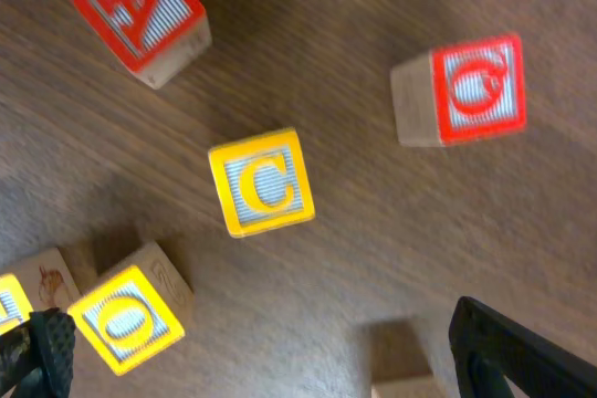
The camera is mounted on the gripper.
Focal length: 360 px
Is the block seen at column 146, row 27 less than 5 inches from where the fingers end?
Answer:
yes
